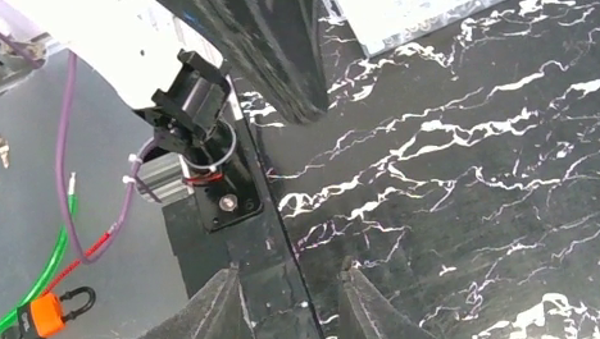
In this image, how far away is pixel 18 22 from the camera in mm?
786

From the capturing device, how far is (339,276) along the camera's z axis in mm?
548

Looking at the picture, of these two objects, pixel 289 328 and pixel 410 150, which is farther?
pixel 410 150

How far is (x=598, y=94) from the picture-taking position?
571 mm

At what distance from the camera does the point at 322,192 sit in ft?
1.952

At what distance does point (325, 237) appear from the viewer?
572 mm

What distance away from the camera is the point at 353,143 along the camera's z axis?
0.613m

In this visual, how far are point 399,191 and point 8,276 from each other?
464mm

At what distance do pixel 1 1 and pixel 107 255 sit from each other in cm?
39.6

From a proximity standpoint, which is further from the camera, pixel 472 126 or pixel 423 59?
pixel 423 59

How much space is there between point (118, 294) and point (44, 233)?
138 mm

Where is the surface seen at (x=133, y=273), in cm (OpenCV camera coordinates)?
(-18.4, 11.5, 60.5)

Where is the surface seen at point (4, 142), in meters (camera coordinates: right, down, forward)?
(-0.397, -0.036, 0.741)

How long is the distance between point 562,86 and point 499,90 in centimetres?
6.2

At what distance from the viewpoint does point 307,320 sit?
0.538 meters

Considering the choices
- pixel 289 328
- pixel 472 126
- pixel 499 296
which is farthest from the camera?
pixel 472 126

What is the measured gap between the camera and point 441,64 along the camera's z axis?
2.073 feet
